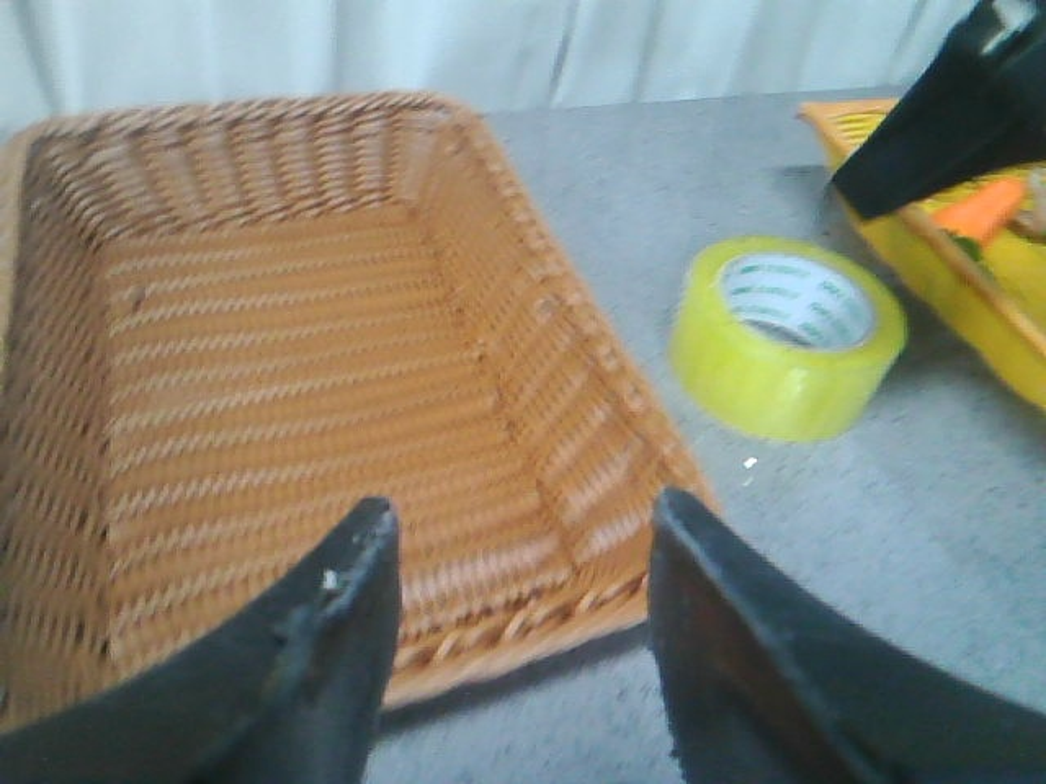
Q: Measure the width of the tape from the image. Measure in meters. Round it. Tell me briefly.
A: The tape has a width of 0.10 m.
